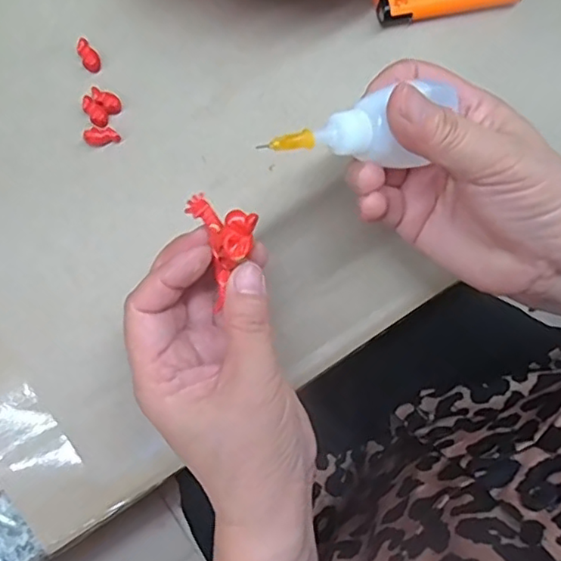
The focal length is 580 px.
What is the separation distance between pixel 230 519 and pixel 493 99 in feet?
0.705

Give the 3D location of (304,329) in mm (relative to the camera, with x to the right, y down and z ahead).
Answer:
(12, 26, 304)

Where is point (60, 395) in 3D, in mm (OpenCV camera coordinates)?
(-108, 57, 283)

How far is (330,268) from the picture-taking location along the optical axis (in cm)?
31.1

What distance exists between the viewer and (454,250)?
0.270 metres

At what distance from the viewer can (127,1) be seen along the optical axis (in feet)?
1.084

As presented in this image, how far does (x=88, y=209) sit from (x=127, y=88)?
0.073 meters

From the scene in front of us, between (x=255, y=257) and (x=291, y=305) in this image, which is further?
(x=291, y=305)

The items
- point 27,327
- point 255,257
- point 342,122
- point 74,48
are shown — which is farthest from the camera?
point 74,48

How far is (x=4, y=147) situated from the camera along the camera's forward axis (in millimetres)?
306

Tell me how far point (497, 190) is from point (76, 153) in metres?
0.210

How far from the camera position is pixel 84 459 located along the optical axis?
281mm

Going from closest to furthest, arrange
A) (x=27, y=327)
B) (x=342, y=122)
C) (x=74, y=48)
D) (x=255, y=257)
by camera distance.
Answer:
1. (x=342, y=122)
2. (x=255, y=257)
3. (x=27, y=327)
4. (x=74, y=48)

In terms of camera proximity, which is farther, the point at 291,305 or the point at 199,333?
the point at 291,305

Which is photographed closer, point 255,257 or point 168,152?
point 255,257

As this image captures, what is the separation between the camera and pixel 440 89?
0.815 ft

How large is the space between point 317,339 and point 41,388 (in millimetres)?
141

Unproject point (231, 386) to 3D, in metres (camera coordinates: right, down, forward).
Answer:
(-0.020, 0.043, 0.232)

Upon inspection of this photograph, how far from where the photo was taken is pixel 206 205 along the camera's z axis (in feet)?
0.820

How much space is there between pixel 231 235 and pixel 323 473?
22.8cm

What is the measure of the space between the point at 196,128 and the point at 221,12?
7.1 cm

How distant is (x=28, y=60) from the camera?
1.052ft

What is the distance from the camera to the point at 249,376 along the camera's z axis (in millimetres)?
234
